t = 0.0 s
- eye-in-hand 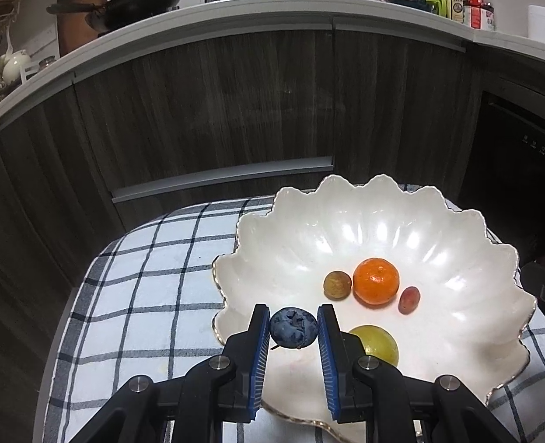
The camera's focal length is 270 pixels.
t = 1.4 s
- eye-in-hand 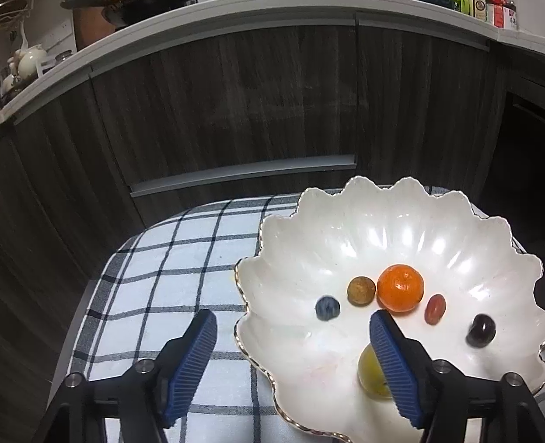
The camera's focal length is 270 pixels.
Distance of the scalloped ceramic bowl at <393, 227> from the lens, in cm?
about 28.8 centimeters
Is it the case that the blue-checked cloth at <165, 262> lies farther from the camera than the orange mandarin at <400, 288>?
yep
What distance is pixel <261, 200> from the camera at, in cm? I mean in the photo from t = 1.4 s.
about 40.8 centimeters
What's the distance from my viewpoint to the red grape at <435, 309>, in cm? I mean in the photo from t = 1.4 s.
about 20.3 centimeters
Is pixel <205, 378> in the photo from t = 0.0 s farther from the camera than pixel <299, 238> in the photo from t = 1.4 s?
nope
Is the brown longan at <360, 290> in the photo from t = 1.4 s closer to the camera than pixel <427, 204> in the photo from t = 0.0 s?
yep
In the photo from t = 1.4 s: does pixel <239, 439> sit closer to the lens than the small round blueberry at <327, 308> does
yep
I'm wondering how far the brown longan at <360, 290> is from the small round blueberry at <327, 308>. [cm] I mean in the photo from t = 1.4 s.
about 3.5 centimeters
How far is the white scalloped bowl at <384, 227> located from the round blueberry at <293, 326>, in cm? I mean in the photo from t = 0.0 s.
about 23.1 centimeters
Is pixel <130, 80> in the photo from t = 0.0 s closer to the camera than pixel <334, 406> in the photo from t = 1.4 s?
nope
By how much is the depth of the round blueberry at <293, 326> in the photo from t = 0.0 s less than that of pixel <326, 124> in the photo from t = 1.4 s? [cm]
45.9 centimeters
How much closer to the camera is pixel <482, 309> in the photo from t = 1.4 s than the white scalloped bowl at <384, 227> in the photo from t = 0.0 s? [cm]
10.2 centimeters
